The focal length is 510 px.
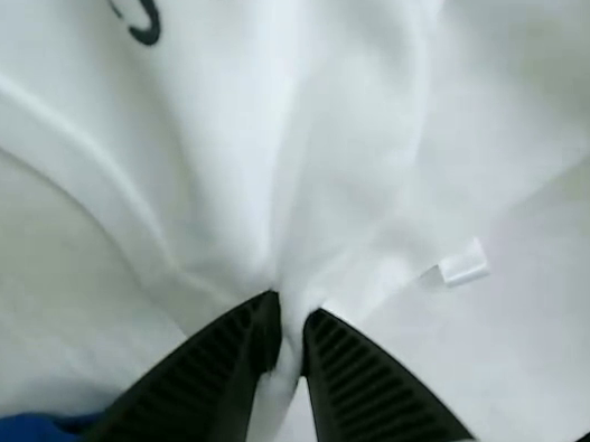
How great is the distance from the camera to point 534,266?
156mm

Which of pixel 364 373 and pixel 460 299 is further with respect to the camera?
pixel 460 299

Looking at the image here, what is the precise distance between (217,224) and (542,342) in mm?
115

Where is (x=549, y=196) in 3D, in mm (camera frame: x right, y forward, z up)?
(72, 144, 7)

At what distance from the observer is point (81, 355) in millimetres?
161

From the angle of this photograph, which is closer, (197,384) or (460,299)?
(197,384)

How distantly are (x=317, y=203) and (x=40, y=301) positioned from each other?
87mm

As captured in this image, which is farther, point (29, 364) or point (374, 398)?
point (29, 364)

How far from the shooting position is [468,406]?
0.183 metres

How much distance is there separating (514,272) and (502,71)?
6.2 centimetres

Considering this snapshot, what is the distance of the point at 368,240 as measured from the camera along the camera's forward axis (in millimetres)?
161

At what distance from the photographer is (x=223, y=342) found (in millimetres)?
127

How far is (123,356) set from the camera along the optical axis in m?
0.162

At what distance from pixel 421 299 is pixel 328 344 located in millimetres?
44

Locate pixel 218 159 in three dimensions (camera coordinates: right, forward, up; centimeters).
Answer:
(-2.2, 14.7, 1.8)

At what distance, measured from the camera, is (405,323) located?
163 mm

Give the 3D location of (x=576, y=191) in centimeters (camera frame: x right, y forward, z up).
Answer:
(7.9, 14.4, 0.8)

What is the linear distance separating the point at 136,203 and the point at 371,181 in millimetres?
71

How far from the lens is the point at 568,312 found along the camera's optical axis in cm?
16.5

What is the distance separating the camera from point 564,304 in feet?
0.536

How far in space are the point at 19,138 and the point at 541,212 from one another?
0.485 ft
